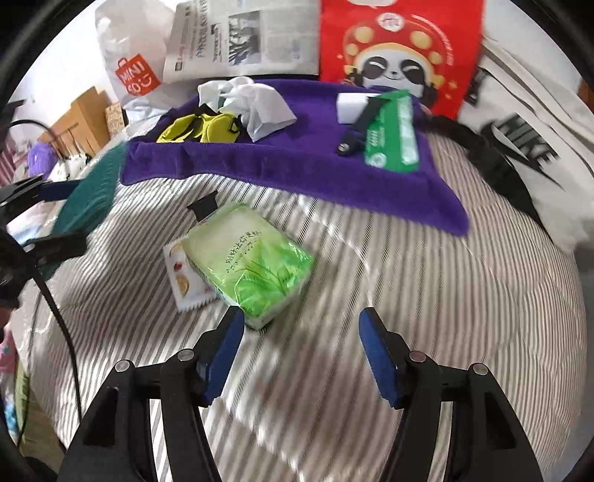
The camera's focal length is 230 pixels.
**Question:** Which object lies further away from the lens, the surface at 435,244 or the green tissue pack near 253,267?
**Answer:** The surface at 435,244

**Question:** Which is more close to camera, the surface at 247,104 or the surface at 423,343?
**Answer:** The surface at 423,343

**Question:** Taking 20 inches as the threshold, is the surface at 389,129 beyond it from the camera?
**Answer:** No

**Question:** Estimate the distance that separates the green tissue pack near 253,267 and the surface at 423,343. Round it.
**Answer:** About 5 inches

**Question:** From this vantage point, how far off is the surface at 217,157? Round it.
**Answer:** About 8 inches

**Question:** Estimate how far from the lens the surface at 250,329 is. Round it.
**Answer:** About 5 inches

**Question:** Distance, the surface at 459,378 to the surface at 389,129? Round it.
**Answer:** About 8 inches

